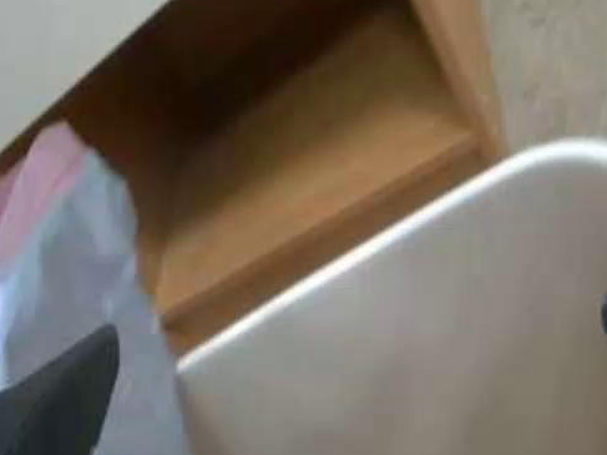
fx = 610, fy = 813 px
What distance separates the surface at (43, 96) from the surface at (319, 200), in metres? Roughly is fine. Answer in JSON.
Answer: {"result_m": 0.26}
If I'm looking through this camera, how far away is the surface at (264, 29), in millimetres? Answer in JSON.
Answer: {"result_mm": 822}
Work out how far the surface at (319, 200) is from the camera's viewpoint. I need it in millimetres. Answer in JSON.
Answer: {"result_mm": 602}
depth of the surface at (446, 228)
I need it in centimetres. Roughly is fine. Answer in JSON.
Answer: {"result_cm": 25}
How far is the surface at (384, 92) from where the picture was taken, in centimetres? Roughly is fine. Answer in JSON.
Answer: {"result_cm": 62}
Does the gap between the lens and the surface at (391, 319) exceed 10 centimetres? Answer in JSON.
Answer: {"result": true}
